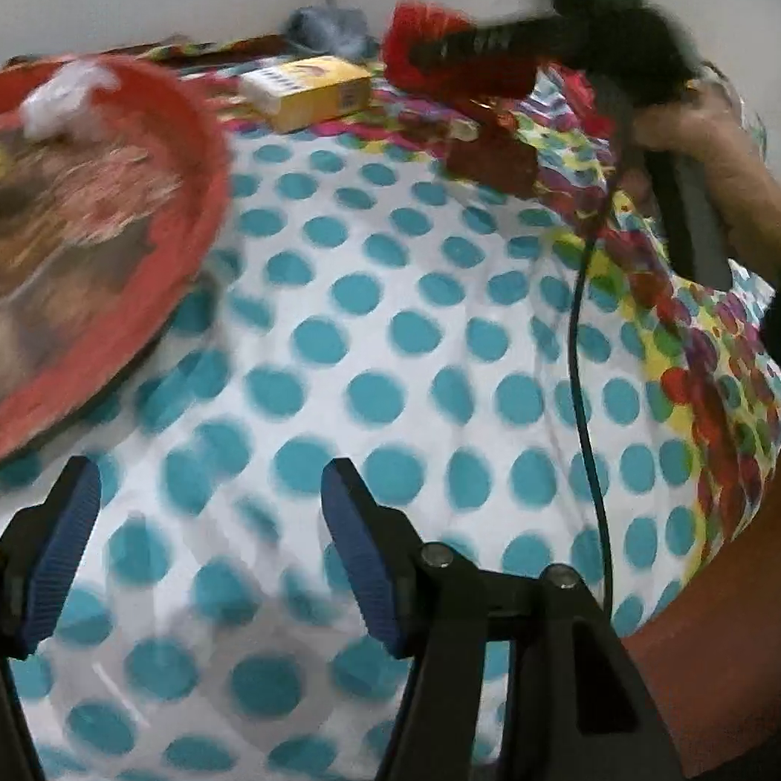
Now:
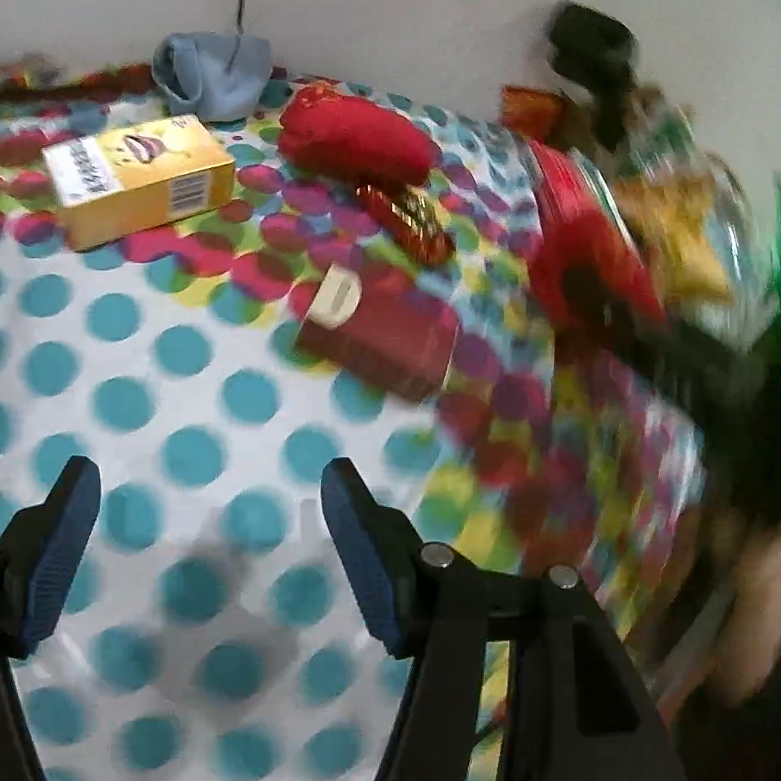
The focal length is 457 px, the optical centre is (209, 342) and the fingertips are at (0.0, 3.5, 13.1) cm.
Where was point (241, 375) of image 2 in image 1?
[419, 184]
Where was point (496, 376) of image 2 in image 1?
[570, 188]
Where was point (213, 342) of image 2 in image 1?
[395, 170]
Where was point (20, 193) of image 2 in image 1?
[221, 108]
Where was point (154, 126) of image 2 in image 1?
[309, 61]
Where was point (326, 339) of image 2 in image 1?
[465, 155]
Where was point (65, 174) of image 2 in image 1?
[266, 84]
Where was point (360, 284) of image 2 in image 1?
[475, 126]
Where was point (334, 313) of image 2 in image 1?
[465, 137]
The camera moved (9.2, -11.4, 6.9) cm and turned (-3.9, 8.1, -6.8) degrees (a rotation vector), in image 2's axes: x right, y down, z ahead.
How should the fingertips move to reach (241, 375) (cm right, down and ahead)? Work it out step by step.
Match in image 1: (419, 184)
Lens distortion: too large to triangulate
Estimated depth ≈ 18.6 cm
Right of the camera = (x - centre x) · depth / focal length = (241 - 209) · 18.6 / 457 = 1.3 cm
Down from the camera = (y - centre y) · depth / focal length = (375 - 342) · 18.6 / 457 = 1.3 cm
Offset = (right, down, depth) - fingertips = (1.3, 1.3, 18.6) - (0.0, 3.5, 13.1) = (1.3, -2.2, 5.5) cm
Is that point where the fingertips would close? no
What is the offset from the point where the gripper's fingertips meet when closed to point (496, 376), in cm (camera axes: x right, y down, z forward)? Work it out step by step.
Match in image 1: (570, 188)
Lens distortion: too large to triangulate
Estimated depth ≈ 19.4 cm
Right of the camera ≈ 14.3 cm
Down from the camera ≈ 1.7 cm
Offset = (right, down, depth) - fingertips = (14.3, 1.7, 19.4) - (0.0, 3.5, 13.1) = (14.3, -1.8, 6.3) cm
Is that point where the fingertips would close? no
